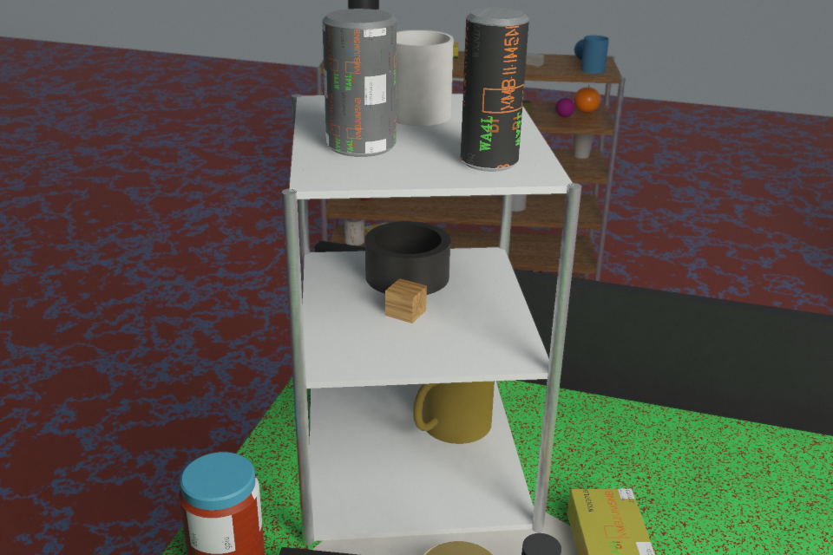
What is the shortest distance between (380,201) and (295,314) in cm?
207.6

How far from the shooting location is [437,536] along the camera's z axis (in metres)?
0.952

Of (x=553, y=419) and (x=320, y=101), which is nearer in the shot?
(x=553, y=419)

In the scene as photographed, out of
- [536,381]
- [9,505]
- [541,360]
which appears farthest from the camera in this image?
[9,505]

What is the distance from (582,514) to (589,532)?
0.025m

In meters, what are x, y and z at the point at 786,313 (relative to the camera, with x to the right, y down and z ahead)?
(0.455, 0.044, 1.107)

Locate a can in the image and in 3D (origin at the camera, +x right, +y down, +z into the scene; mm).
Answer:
(360,81), at (-49, -172, 794)

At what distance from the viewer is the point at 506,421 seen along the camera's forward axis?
1117 mm

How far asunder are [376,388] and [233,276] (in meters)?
1.993

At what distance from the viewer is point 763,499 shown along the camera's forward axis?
1.012 meters

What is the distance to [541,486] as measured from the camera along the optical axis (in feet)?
3.048

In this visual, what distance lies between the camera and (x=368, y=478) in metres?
1.021

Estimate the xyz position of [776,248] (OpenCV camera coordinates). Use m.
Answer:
(1.334, -0.108, 3.340)

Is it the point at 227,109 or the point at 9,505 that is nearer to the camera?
the point at 9,505

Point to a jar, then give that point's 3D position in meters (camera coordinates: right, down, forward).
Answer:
(221, 506), at (-0.182, 0.214, 0.841)

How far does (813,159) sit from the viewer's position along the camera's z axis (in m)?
4.183

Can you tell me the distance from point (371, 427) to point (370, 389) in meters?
0.080

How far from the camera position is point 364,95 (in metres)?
0.800

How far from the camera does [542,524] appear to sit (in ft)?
3.132
